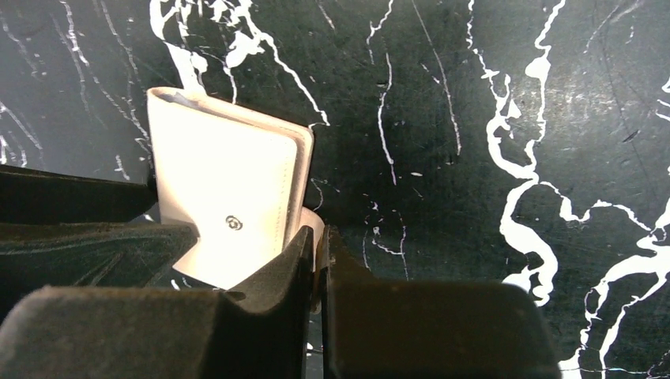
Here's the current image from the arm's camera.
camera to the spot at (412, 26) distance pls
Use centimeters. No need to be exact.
Roughly 12 cm.
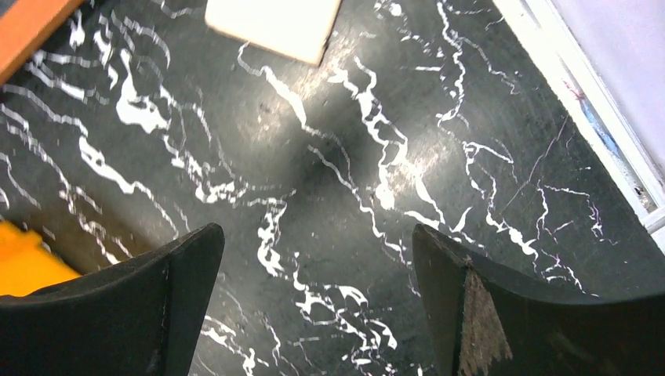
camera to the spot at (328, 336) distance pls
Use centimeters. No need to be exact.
Roughly 30 cm.
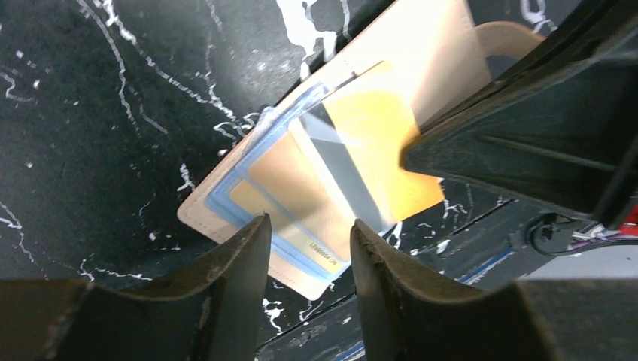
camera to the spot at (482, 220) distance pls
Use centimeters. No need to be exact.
Roughly 26 cm.
